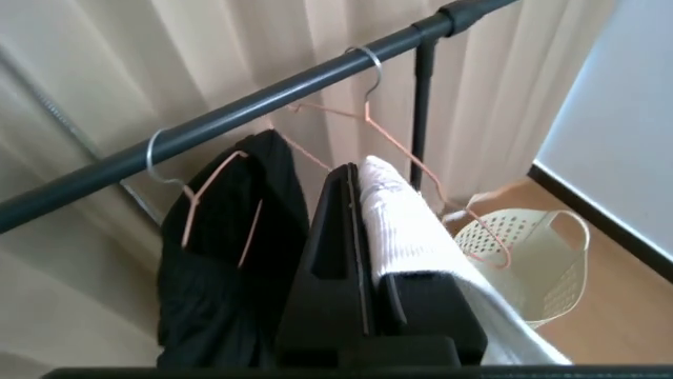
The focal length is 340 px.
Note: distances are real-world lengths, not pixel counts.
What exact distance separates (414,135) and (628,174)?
1.191 metres

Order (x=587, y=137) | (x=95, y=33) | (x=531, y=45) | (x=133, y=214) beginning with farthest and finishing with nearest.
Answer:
(x=587, y=137) > (x=531, y=45) > (x=133, y=214) > (x=95, y=33)

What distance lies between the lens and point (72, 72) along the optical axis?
48.3 cm

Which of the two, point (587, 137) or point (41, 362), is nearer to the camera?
point (41, 362)

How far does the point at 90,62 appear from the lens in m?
0.495

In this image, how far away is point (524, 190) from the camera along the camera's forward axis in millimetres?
1663

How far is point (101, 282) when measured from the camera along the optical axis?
743 mm

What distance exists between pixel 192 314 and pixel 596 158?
4.982 ft

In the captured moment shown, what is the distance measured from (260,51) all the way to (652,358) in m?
1.523

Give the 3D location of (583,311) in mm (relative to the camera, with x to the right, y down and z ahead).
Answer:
(926, 461, 1269)

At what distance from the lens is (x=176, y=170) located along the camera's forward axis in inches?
24.78

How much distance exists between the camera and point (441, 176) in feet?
3.996

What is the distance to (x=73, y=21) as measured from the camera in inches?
17.96

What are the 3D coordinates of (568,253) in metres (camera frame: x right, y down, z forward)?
(0.761, 0.214, 1.110)

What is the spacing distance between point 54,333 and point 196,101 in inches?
25.59

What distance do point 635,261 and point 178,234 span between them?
1.707 m

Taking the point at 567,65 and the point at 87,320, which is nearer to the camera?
the point at 87,320

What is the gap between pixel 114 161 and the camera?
29.4cm

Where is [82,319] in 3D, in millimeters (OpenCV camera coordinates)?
(-580, 306, 790)

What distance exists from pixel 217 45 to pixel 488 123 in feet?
3.015

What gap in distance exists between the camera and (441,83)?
2.925 feet

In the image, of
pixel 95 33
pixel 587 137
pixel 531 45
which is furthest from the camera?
pixel 587 137
